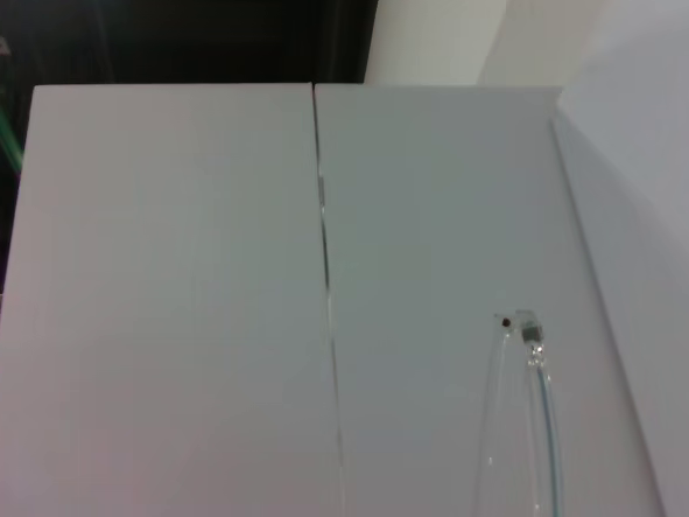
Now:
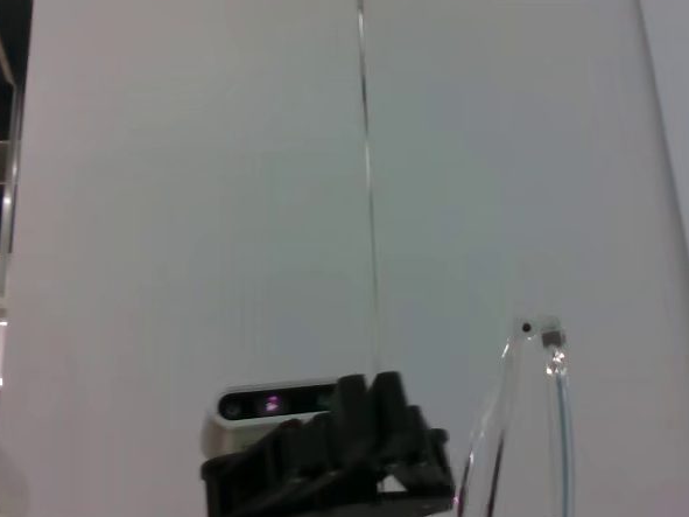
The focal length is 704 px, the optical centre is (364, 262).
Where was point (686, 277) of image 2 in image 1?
[642, 449]
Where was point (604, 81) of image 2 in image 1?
[551, 261]
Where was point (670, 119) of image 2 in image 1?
[614, 298]
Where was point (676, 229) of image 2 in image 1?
[629, 401]
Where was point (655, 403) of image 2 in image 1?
out of view
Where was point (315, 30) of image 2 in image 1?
[285, 218]
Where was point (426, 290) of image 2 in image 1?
[392, 467]
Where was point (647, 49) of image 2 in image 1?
[588, 233]
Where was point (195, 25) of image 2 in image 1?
[173, 215]
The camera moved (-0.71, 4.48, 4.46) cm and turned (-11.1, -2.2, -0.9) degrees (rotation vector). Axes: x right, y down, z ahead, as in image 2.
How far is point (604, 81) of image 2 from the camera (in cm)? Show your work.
In image 1: (551, 261)
Lens distortion: small
With the camera's turn undone = (551, 261) rotated by (11.1, 2.2, 0.9) degrees = (585, 125)
Disparity in y = 125 - 81 = 44 px
Pixels from centre = 125 - 262 = -137 px
Depth = (focal length × move down - pixels from centre × move ahead) / disparity = (704 × 4.48 - (-137) × 4.46) / 44 = (3153.92 - (-611.02)) / 44 = 3764.94 / 44 = 85.6 cm
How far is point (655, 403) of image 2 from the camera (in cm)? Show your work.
In image 1: out of view, so can't triangulate
Depth by eye ≈ 77.0 cm
